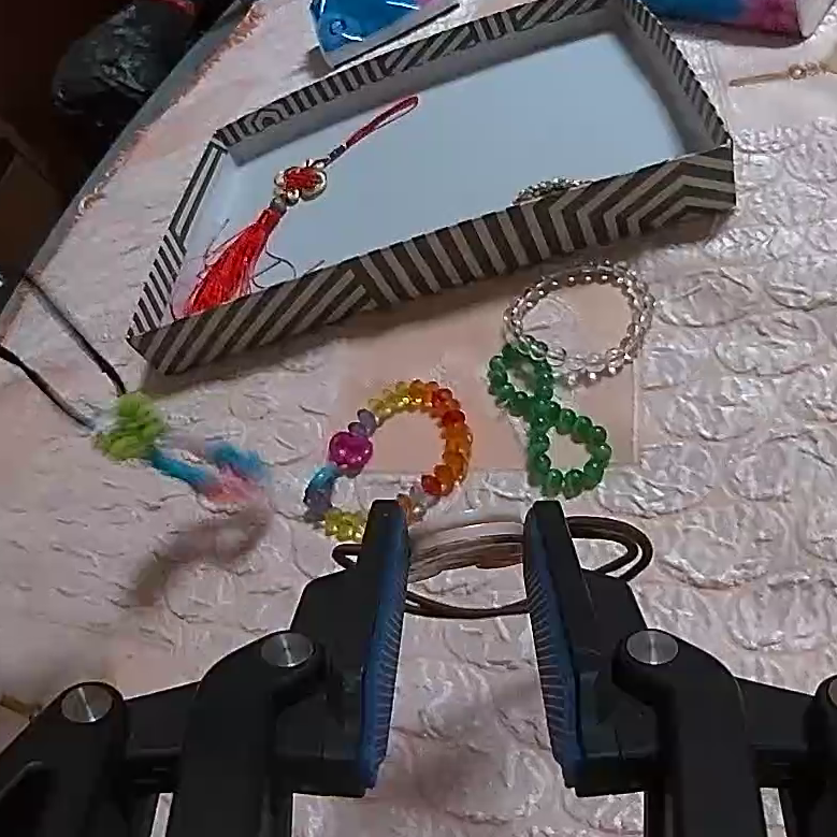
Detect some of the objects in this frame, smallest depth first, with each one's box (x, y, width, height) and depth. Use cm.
1. green bead bracelet: [487, 344, 124, 155], 27.1 cm
2. rainbow bead bracelet: [304, 379, 169, 163], 28.1 cm
3. red tassel: [184, 202, 102, 114], 39.0 cm

